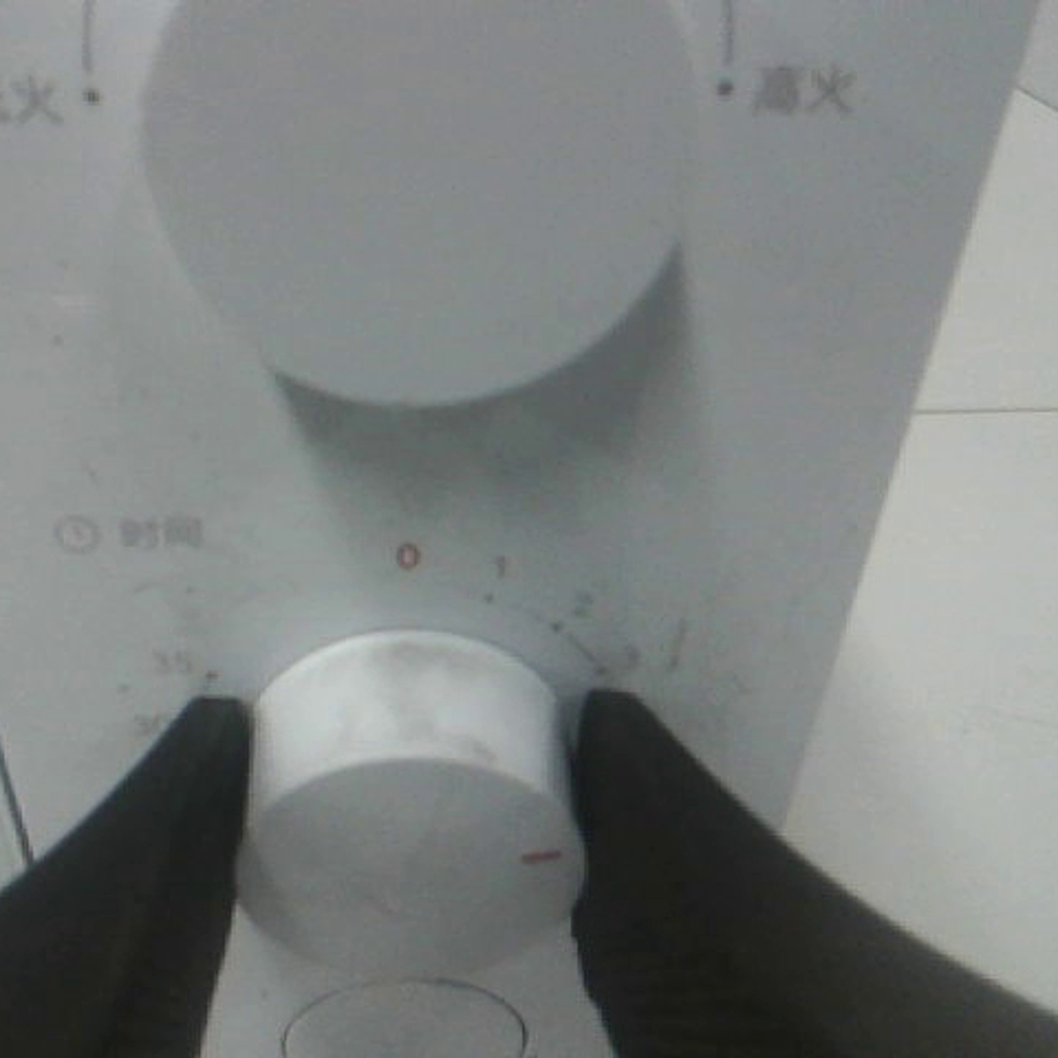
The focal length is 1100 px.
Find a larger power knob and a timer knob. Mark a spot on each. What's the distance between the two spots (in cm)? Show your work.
Larger power knob: at (413, 188), depth ≈ 7.2 cm
Timer knob: at (404, 796), depth ≈ 10.6 cm
Difference across the image ≈ 4.9 cm
Depth difference = 10.6 - 7.2 = 3.4 cm
Distance = √(difference across the image² + depth difference²) = √(4.9² + 3.4²) = 6.0 cm
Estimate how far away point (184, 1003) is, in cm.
9.4
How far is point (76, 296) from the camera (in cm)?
9.4
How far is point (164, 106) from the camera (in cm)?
7.0
